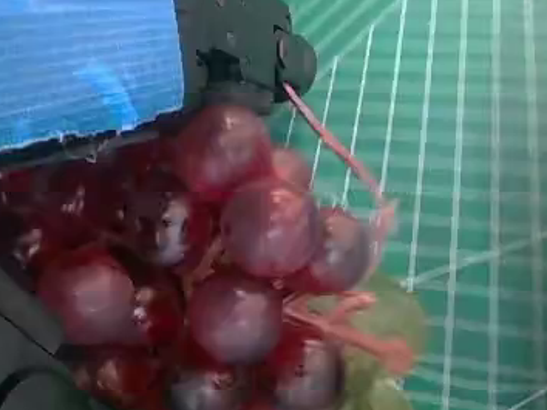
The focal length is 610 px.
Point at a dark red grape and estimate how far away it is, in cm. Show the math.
Position in the image: (227, 290)
Opposite edges: (189, 320), (280, 320)
Size in the image = 280 - 189 = 91 px
Physical size ≈ 1.6 cm
Distance = focal length * physical size / size in the image = 610 * 1.6 / 91 = 10.7 cm
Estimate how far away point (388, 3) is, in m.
0.211
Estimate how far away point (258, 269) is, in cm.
10.5
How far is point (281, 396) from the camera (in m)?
0.108
